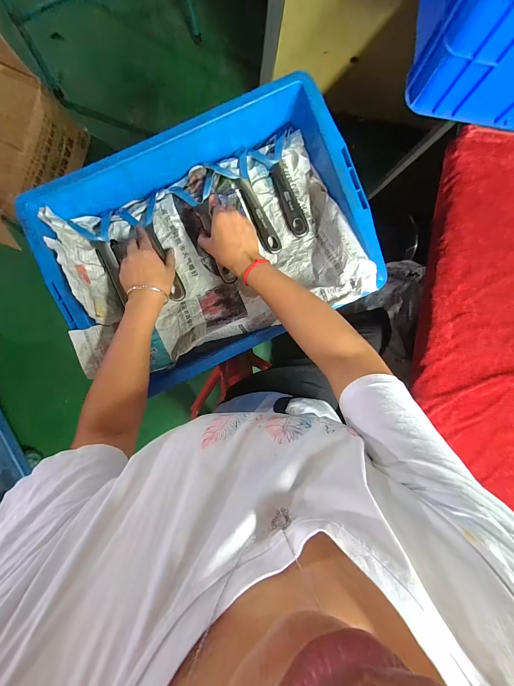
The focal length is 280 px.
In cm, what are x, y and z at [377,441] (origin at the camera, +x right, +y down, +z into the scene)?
(11.0, 9.0, 25.6)

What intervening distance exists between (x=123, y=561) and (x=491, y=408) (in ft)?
2.255

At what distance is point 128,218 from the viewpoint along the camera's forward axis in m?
0.505

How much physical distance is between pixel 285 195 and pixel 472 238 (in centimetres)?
35.9

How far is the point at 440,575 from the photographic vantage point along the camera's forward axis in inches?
6.55

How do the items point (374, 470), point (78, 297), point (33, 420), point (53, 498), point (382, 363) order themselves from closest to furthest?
point (374, 470) < point (53, 498) < point (382, 363) < point (78, 297) < point (33, 420)

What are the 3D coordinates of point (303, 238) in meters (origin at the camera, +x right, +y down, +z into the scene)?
(0.084, -0.188, 0.509)

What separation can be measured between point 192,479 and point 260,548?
7.6 centimetres

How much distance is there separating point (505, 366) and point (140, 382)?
68.0 cm

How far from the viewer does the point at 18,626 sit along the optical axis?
0.155 meters

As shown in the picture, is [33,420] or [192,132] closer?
[192,132]

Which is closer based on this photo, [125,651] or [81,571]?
[125,651]

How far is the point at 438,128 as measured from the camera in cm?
62.8

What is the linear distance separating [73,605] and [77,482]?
0.132m

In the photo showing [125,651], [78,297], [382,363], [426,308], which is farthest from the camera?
[426,308]

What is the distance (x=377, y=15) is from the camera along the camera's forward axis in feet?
2.437

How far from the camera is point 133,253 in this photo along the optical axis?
1.460 ft

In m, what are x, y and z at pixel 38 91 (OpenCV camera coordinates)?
(-0.617, -0.709, 0.793)

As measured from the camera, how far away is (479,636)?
0.147 m

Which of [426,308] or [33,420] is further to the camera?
[33,420]

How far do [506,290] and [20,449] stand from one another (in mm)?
1456

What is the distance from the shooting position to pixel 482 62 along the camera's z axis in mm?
429

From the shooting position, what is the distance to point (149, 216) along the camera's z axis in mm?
497
